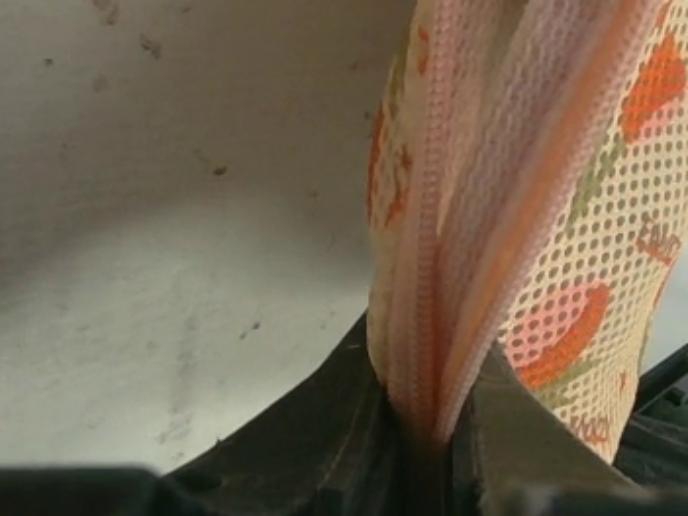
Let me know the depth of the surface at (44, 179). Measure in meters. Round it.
0.15 m.
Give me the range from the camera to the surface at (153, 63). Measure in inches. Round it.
6 in.
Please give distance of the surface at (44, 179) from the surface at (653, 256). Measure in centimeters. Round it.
12 cm.
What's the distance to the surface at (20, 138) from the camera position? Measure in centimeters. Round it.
15 cm.
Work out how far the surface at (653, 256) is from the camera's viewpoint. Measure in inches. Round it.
7 in.
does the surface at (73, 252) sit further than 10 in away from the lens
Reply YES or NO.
NO.
